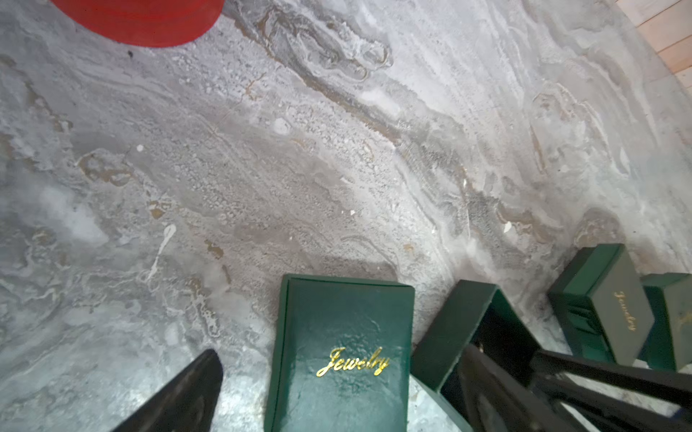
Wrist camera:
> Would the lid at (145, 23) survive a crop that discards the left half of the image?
no
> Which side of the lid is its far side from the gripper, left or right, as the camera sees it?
left
